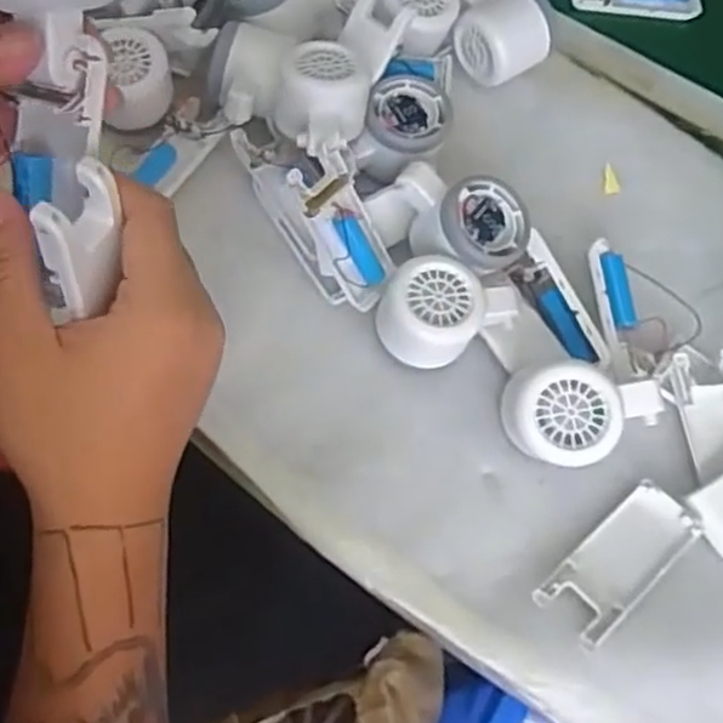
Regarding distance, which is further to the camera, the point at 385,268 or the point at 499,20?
the point at 499,20

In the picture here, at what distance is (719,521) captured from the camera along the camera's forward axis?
49.6 centimetres

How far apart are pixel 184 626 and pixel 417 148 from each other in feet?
1.161

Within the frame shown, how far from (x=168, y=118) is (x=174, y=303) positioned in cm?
29.5

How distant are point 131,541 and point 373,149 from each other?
0.320 m

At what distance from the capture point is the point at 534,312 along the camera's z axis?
0.520 metres

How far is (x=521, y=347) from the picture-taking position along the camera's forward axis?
0.511 meters

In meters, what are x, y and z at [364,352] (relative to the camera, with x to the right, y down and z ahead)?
(-0.001, -0.008, 0.504)

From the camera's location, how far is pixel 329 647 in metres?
0.580

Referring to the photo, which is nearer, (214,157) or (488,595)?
(488,595)

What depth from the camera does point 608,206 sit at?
1.919ft

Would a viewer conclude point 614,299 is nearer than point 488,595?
No

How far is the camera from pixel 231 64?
1.679ft

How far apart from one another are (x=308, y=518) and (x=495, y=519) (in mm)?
108

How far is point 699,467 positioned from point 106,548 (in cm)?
36.6

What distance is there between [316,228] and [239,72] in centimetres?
13.5

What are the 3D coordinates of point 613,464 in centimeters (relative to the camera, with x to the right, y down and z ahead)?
(14.4, 5.7, 51.0)

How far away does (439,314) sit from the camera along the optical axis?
47.2 centimetres

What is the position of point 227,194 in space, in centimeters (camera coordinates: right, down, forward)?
(-9.4, -11.5, 53.0)

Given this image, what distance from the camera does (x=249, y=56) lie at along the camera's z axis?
1.674ft

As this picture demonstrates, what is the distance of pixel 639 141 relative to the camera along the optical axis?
1.990 ft
